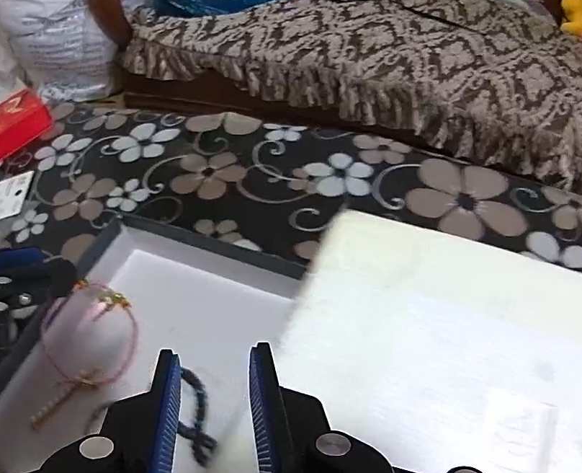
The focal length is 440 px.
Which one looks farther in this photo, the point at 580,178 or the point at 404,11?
the point at 404,11

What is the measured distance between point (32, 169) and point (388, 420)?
466 mm

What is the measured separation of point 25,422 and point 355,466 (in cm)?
27.5

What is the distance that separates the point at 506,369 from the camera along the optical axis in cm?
16.4

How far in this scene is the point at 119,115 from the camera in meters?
0.495

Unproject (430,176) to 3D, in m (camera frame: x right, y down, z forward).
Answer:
(0.126, -0.054, 0.381)

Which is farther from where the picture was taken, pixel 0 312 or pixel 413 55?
pixel 413 55

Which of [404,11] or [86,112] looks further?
[404,11]

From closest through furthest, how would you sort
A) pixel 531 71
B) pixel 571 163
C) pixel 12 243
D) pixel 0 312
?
pixel 0 312, pixel 12 243, pixel 571 163, pixel 531 71

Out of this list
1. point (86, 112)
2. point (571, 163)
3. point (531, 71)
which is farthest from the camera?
point (531, 71)

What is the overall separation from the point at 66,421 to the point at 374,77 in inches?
26.07

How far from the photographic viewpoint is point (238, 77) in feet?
2.701

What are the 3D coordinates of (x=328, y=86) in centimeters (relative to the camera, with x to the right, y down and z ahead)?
(7.2, -26.1, 74.7)

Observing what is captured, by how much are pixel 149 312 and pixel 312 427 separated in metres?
0.242

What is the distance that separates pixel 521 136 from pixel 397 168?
1.197 ft

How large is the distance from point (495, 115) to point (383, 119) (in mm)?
194

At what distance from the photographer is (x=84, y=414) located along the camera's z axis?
25.2 cm

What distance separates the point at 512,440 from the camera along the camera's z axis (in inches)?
5.68

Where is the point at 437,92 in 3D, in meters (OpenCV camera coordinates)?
(0.242, -0.230, 0.665)

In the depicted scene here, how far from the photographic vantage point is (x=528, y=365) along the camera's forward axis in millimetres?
164

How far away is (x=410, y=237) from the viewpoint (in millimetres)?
215

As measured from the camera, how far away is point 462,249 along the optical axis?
0.207 metres

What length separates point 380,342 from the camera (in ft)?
0.588
